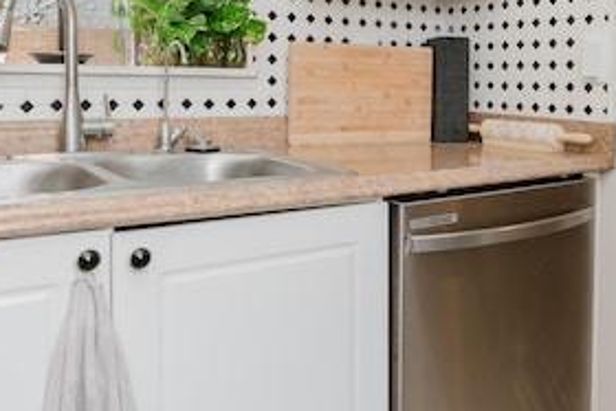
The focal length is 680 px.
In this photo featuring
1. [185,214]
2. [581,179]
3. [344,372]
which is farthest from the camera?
[581,179]

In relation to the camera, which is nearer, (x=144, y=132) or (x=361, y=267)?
(x=361, y=267)

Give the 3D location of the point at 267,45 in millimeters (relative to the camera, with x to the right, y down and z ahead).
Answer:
(-110, -454, 1885)

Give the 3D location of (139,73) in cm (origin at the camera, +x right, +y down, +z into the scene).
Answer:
(-42, -34, 174)

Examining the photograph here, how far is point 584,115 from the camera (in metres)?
1.69

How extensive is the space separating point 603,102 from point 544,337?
60cm

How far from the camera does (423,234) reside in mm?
1322

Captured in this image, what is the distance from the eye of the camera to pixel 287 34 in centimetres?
191

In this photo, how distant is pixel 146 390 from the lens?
1.12 m

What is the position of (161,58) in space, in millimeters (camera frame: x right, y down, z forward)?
(-384, -399, 1832)

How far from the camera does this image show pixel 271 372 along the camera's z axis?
123 cm

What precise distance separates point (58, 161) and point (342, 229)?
660 millimetres

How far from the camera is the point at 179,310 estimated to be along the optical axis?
3.71ft

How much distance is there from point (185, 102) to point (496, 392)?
1.04 meters

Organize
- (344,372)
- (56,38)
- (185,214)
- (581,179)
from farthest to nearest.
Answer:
(56,38) → (581,179) → (344,372) → (185,214)

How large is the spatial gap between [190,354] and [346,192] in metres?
0.37

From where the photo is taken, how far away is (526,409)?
1535 mm

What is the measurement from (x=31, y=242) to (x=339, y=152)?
0.92m

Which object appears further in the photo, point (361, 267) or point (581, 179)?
point (581, 179)

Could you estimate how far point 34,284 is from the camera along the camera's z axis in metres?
1.03

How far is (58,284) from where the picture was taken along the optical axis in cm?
104

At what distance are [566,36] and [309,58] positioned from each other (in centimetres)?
72
